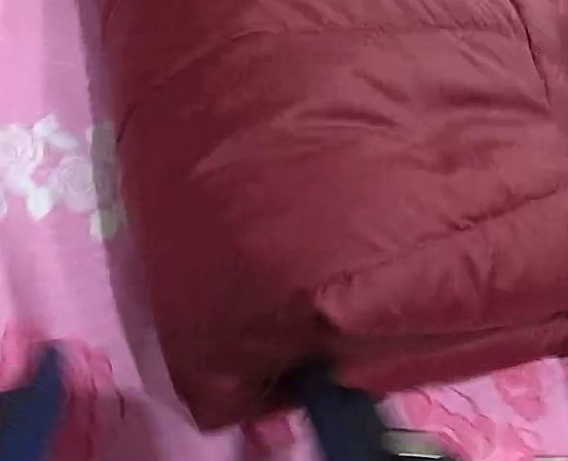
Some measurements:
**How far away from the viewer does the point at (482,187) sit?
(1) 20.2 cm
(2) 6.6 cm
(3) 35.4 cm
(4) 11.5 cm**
4

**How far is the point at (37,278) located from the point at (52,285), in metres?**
0.005 m

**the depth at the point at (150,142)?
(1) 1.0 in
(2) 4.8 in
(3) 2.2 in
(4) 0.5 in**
2

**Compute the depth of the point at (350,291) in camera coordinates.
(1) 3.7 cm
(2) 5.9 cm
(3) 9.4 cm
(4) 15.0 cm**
3

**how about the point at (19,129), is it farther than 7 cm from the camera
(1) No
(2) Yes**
2

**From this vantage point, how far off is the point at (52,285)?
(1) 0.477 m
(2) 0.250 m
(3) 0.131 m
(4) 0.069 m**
3

